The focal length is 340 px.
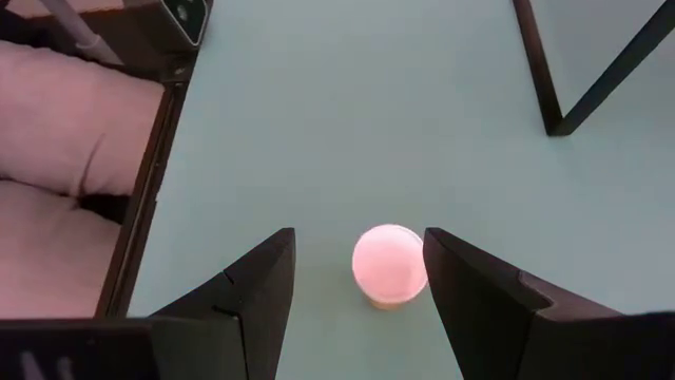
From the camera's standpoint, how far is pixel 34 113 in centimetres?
42.1

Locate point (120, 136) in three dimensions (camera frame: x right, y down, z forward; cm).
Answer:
(-27.6, -6.7, 43.8)

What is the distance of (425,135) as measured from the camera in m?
0.201

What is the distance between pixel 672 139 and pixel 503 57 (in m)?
0.101

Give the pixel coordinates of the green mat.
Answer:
(348,116)

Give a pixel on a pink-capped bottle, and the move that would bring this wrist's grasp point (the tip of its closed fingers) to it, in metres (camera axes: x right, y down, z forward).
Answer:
[389, 263], offset (0.007, 0.006, 0.004)

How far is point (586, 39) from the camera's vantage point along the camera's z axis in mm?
221

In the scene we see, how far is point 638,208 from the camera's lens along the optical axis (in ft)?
0.559

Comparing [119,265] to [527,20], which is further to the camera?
[527,20]

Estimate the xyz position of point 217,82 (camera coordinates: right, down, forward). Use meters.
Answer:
(-0.081, -0.073, 0.236)

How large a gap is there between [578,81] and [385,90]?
11.7cm

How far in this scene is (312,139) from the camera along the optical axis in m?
0.208

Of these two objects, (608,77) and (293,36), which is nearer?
(608,77)

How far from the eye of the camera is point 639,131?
0.189 metres

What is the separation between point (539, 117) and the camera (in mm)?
199

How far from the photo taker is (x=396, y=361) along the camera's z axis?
0.152 meters

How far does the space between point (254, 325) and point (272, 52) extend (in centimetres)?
21.8

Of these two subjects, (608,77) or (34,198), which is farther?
(34,198)

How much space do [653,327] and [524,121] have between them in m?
0.183
